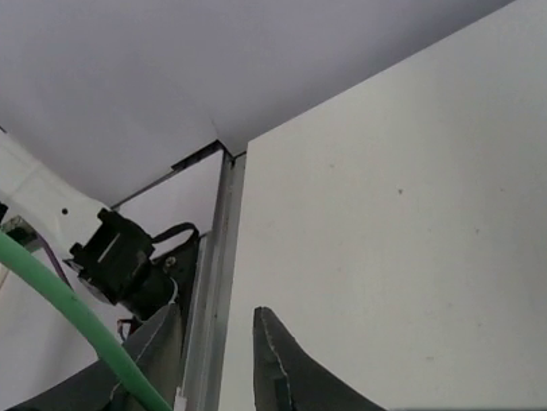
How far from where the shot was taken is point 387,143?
0.626m

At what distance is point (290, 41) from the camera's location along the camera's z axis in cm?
75.5

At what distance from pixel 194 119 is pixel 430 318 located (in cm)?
52.9

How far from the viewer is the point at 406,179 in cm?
56.3

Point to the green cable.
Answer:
(37, 270)

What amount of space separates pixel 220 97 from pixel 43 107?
0.912 feet

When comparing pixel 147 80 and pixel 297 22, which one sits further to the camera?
pixel 147 80

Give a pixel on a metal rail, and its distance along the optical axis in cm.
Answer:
[212,278], 63.3 cm

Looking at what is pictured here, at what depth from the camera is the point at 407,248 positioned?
49.6cm

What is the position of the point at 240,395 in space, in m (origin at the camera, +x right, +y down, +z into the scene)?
(-0.031, 0.178, 0.480)

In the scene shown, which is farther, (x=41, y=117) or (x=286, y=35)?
(x=41, y=117)

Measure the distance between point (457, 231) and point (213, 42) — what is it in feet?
1.470

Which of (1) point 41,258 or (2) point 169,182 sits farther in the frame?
(1) point 41,258

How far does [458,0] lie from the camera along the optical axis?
2.361ft

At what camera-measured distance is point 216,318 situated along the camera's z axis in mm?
577

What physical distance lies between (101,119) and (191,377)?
476 mm

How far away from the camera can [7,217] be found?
110.8 cm

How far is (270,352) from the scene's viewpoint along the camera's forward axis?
0.104m

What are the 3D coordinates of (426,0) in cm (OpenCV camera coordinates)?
(19.6, -26.2, 72.0)
